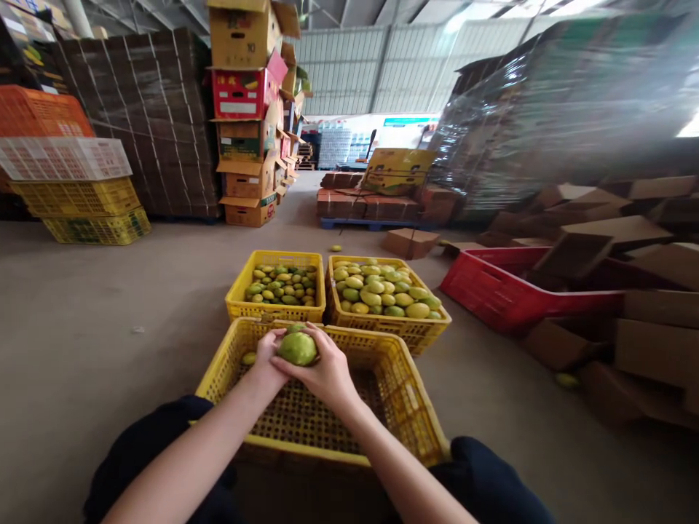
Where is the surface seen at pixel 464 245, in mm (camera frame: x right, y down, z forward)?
(803, -164, 2074)

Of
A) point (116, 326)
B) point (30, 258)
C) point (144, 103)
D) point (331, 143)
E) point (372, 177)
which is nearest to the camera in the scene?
point (116, 326)

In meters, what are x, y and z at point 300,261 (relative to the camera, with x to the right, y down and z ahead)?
(-0.246, -0.004, 1.174)

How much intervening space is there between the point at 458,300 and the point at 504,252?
1.436 ft

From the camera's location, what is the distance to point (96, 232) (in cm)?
124.7

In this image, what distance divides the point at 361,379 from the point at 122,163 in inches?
86.19

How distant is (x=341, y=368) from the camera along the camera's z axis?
0.332 metres

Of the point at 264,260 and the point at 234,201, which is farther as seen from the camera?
the point at 234,201

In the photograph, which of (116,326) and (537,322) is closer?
(116,326)

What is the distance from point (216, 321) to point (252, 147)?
1.618 meters

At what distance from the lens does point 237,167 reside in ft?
5.244

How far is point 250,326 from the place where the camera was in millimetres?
691

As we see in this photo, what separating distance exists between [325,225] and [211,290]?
1.272 metres

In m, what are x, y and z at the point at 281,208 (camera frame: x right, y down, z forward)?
(-0.798, -0.872, 2.685)

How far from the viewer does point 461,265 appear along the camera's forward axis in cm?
143.8

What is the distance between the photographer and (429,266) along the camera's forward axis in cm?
213.1

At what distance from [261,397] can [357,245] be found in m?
1.868

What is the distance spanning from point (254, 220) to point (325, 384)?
1.941 meters

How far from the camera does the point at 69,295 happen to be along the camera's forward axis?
2.693 feet

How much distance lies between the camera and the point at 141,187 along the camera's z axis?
1560 mm

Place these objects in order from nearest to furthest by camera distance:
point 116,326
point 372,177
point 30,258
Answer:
point 116,326
point 30,258
point 372,177

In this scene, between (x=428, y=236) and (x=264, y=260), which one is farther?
(x=428, y=236)

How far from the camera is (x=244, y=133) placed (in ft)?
4.852
